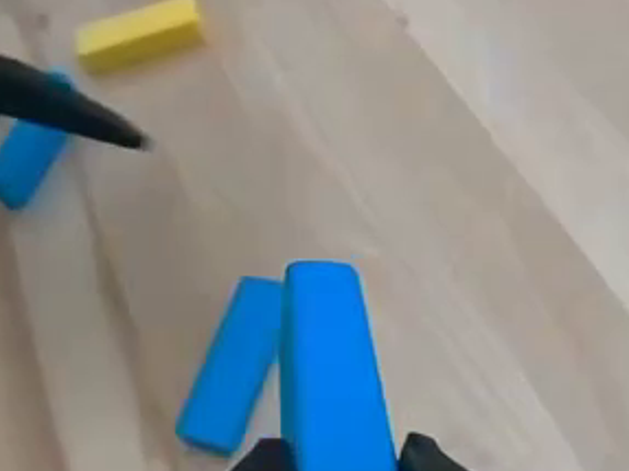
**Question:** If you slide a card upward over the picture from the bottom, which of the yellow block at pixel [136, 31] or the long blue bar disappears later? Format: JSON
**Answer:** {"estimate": "the yellow block"}

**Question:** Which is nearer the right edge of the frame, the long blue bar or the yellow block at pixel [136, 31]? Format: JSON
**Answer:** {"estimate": "the long blue bar"}

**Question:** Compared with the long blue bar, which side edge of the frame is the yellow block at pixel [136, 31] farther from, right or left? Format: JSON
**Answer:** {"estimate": "right"}

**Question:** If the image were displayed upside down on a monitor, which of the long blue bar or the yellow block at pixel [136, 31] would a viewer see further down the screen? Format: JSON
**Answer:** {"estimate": "the yellow block"}

